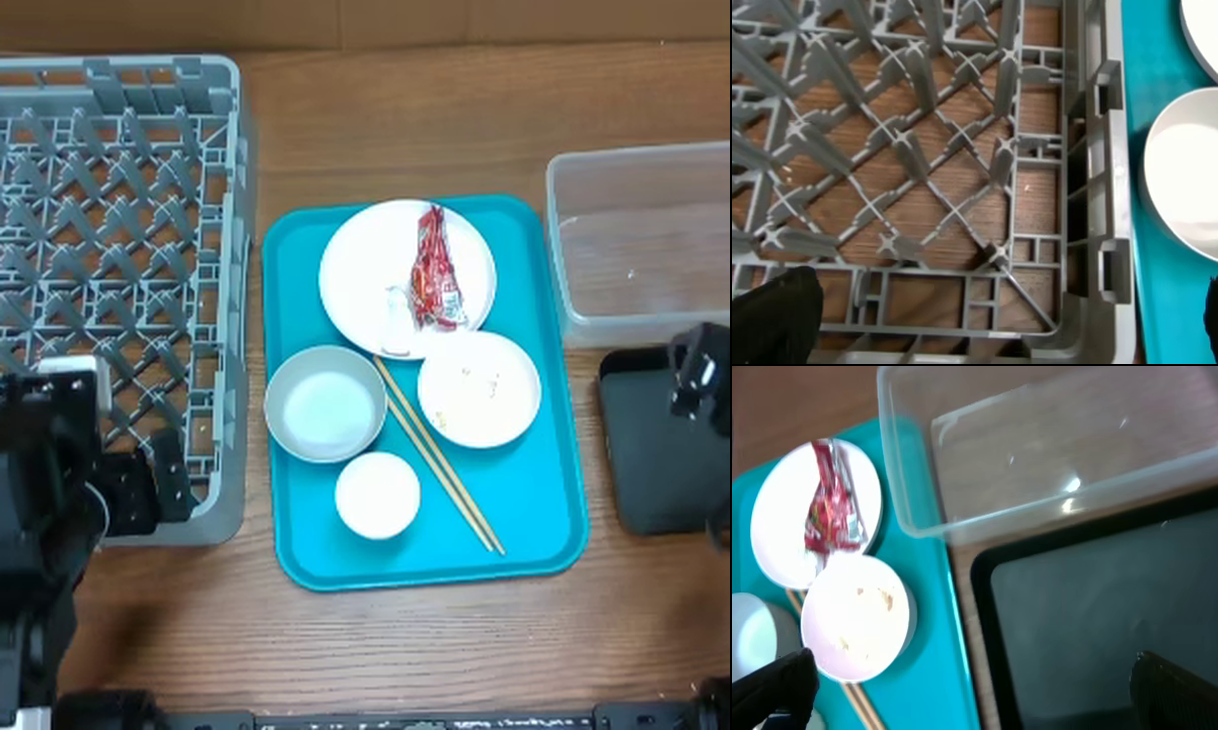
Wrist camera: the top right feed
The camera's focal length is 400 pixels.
Operator: How far would my fingertips travel in a straight line to get to the teal tray at (x=1151, y=48)? No need to be exact.
Robot: 30 cm.
